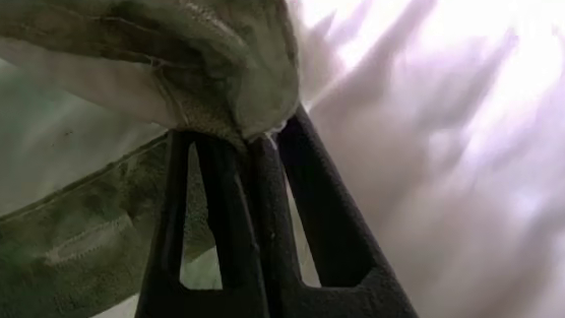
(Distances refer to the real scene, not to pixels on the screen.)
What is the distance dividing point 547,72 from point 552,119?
0.02 m

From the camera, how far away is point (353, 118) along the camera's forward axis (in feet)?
1.02

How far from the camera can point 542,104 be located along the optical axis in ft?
0.95

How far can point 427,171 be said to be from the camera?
0.985 ft

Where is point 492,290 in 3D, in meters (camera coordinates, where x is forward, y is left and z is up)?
(0.289, -0.085, -0.053)

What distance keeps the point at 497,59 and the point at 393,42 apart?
44 mm

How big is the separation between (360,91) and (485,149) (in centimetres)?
5.9

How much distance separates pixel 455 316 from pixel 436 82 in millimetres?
100

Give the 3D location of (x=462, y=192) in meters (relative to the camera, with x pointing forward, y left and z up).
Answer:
(0.296, -0.075, -0.014)

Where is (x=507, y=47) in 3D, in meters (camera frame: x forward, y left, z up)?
(0.295, -0.095, 0.049)

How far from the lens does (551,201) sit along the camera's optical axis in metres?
0.29

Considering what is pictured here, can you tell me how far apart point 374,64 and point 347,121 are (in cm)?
2.9

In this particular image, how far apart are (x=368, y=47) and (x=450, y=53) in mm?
36

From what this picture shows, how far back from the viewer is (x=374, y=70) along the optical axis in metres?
0.31

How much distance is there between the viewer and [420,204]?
300mm

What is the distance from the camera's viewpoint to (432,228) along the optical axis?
298mm

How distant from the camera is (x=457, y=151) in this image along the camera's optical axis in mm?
298

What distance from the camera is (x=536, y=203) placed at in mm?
287
